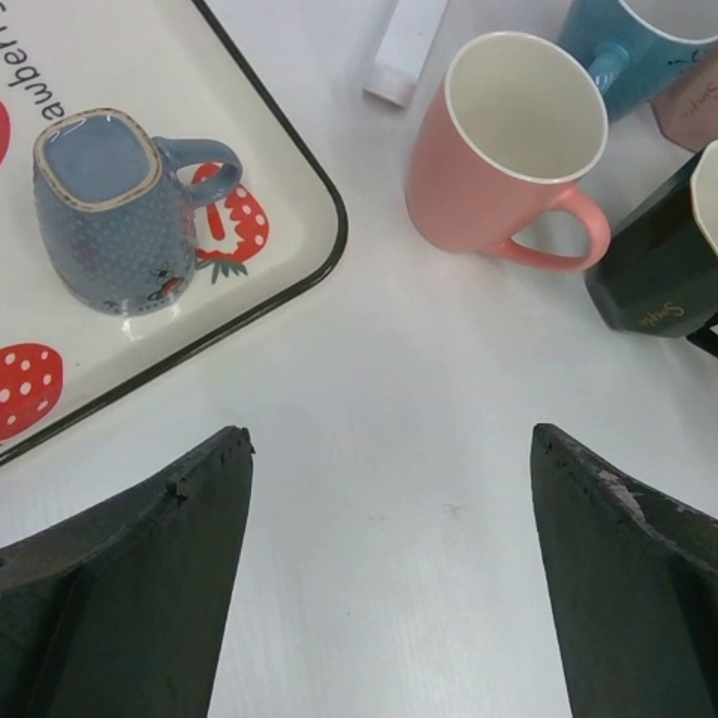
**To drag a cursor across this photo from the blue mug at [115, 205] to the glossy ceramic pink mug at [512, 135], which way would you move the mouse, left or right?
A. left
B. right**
B

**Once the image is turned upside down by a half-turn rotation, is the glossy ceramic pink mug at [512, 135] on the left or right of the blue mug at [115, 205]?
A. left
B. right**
A

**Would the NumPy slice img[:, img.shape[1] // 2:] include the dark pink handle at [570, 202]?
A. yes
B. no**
A

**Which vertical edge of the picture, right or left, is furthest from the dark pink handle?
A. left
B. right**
A

